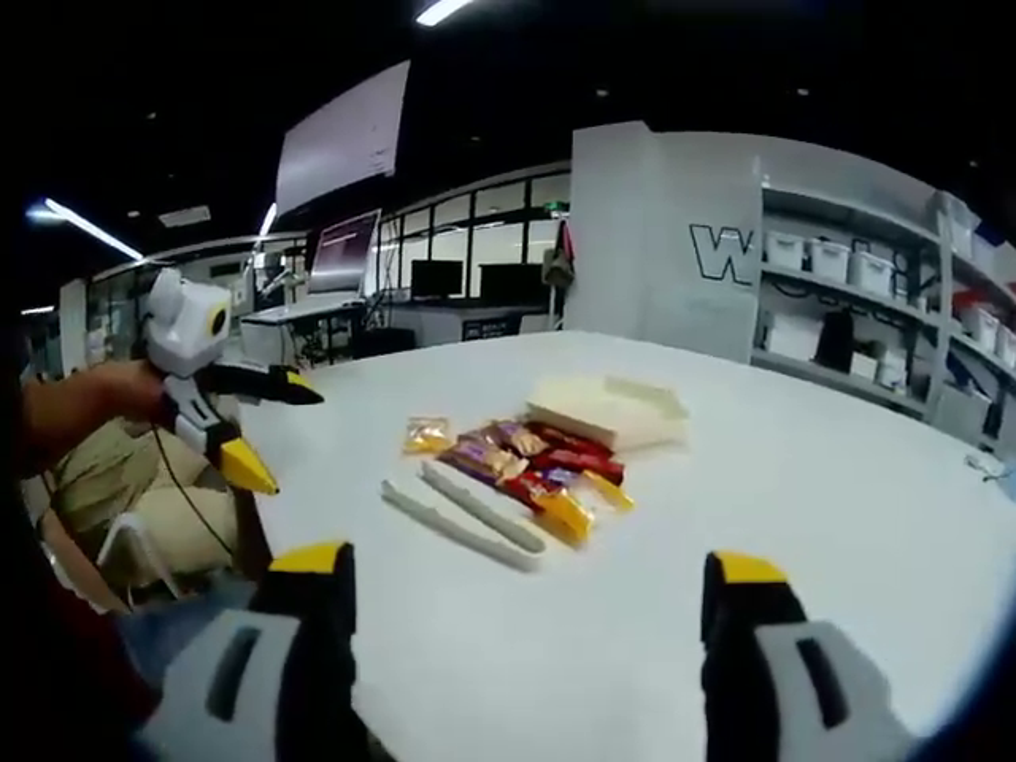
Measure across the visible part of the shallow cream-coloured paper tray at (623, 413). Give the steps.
Real size ≈ 19.4 cm
Edges: (530, 395), (687, 429)
Size in the image = sqrt((687 - 530)^2 + (429 - 395)^2) = 161 px
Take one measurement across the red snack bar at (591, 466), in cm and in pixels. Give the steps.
Real size ≈ 8.0 cm
Edges: (538, 456), (623, 473)
Size in the image = sqrt((623 - 538)^2 + (473 - 456)^2) = 87 px
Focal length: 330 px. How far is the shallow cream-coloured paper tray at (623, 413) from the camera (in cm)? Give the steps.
Distance = focal length * real size / size in the image = 330 * 19.4 / 161 = 39.8 cm
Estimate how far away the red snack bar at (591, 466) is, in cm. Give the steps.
Distance = focal length * real size / size in the image = 330 * 8.0 / 87 = 30.3 cm
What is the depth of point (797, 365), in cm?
154.1
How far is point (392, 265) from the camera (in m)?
5.041
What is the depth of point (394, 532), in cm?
21.2
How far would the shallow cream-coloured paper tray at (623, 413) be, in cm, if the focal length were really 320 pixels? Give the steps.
Distance = focal length * real size / size in the image = 320 * 19.4 / 161 = 38.6 cm
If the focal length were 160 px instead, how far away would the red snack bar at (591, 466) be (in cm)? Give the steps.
Distance = focal length * real size / size in the image = 160 * 8.0 / 87 = 14.7 cm
